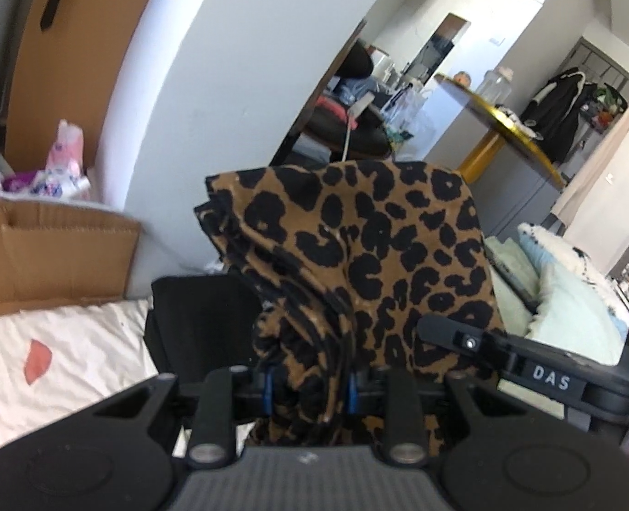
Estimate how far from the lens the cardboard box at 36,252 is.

420 millimetres

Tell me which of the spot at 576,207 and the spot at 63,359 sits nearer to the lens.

the spot at 63,359

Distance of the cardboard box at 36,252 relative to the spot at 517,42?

2335 millimetres

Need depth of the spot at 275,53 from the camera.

451 millimetres

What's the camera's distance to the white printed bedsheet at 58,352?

448 millimetres

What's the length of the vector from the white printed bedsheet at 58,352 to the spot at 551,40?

2849 millimetres

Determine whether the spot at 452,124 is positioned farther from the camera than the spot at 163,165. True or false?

true

